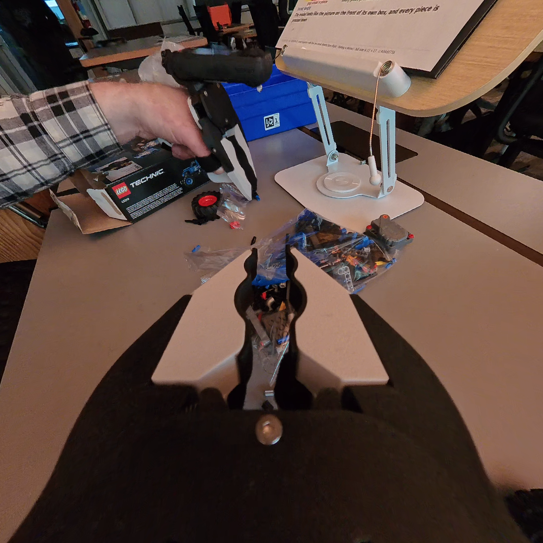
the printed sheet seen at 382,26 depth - 21.8 centimeters
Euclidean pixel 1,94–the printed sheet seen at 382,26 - 564.3 centimeters
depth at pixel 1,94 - 333.9 centimeters
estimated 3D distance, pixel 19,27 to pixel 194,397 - 262.7 centimeters
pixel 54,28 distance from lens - 168.8 centimeters
